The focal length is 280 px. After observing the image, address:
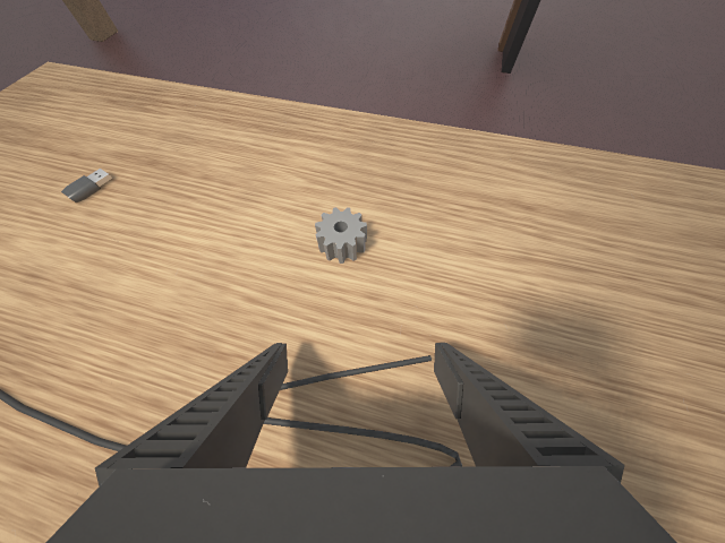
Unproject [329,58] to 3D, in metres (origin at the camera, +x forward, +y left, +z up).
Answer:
(1.764, 0.210, 1.343)

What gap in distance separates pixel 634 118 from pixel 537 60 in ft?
2.21

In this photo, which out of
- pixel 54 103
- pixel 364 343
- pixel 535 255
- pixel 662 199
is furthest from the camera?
pixel 54 103

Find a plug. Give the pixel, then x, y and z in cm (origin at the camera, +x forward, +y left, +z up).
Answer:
[86, 186], at (21.7, 21.4, 6.6)

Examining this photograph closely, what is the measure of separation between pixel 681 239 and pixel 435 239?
0.17m

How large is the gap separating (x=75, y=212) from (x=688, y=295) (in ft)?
1.43

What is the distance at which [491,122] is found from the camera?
4.719 feet

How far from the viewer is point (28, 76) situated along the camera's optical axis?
12.26 inches

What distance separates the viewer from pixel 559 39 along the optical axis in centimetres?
187.1

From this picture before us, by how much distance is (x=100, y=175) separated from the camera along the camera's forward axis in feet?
0.74

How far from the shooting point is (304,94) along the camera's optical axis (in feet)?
5.16

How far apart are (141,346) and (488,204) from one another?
0.831 ft

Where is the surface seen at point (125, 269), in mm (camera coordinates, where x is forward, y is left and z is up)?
(191, 161, 1)

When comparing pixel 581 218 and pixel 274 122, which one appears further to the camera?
pixel 274 122

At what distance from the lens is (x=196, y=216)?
0.699 feet

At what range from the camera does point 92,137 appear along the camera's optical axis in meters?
0.26

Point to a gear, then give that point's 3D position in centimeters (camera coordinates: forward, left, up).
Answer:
[341, 239], at (17.9, 1.3, 2.1)

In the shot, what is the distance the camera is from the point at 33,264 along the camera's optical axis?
7.61 inches

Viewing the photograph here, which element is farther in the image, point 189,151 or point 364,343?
point 189,151
